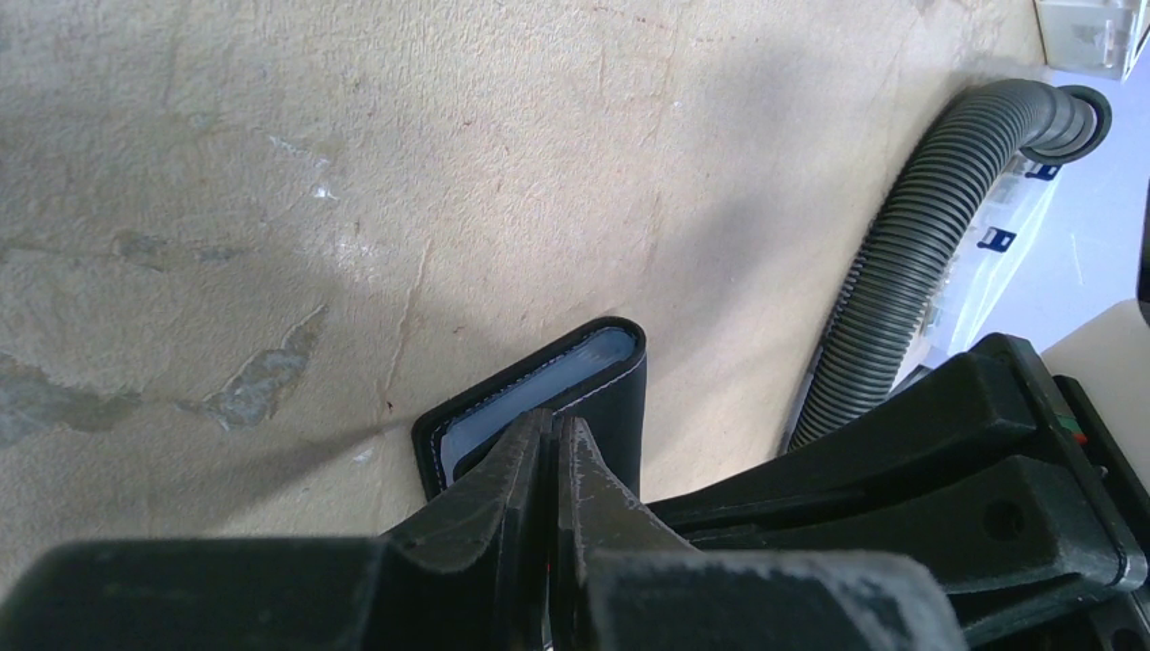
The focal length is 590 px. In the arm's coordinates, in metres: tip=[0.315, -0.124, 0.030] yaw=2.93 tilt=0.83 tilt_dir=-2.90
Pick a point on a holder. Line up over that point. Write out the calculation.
Holder: pixel (617, 407)
Where the gripper would land: (502, 389)
Offset right in the picture ≈ 0.028 m
Offset up in the picture ≈ -0.010 m
Picture right, in the arm's axes = (cos(yaw), sin(yaw)) = (cos(2.93), sin(2.93)) = (-0.978, 0.210)
Picture up, in the arm's axes = (-sin(yaw), cos(yaw)) = (-0.210, -0.978)
Move = offset right × picture right + offset up × picture up = 0.028 × (-0.978, 0.210) + (-0.010) × (-0.210, -0.978) = (-0.025, 0.016) m
Target = tip + move = (0.315, -0.124) + (-0.025, 0.016) = (0.290, -0.108) m
Distance to move = √((-0.025)² + 0.016²) = 0.030 m
Already lined up (within 0.02 m)? 0.030 ≥ 0.02, so no
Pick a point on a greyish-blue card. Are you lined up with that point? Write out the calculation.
Greyish-blue card: pixel (543, 389)
Where the gripper would land: (502, 389)
Offset right in the picture ≈ 0.011 m
Offset up in the picture ≈ -0.002 m
Picture right, in the arm's axes = (cos(yaw), sin(yaw)) = (cos(2.93), sin(2.93)) = (-0.978, 0.210)
Picture up, in the arm's axes = (-sin(yaw), cos(yaw)) = (-0.210, -0.978)
Move = offset right × picture right + offset up × picture up = 0.011 × (-0.978, 0.210) + (-0.002) × (-0.210, -0.978) = (-0.010, 0.004) m
Target = tip + move = (0.315, -0.124) + (-0.010, 0.004) = (0.305, -0.120) m
Distance to move = √((-0.010)² + 0.004²) = 0.011 m
Lined up (within 0.02 m)? 0.011 < 0.02, so yes
